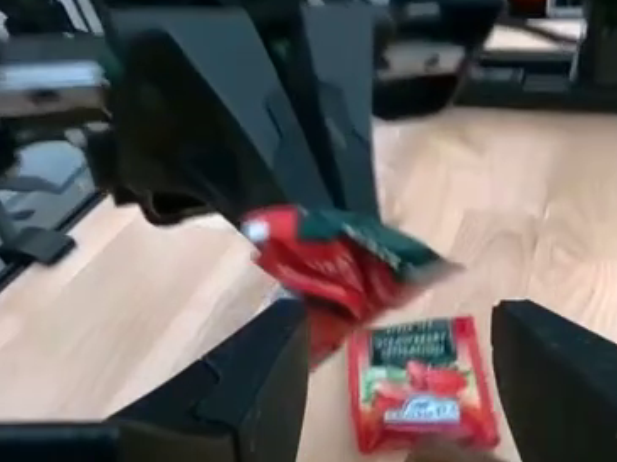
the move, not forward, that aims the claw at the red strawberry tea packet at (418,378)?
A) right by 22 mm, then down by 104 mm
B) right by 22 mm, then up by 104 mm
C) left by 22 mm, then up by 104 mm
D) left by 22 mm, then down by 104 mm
A) right by 22 mm, then down by 104 mm
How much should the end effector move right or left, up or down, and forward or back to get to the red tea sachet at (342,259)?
Left by 12 mm, then up by 7 mm, then forward by 8 mm
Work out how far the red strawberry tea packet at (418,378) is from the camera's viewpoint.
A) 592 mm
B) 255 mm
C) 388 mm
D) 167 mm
B) 255 mm
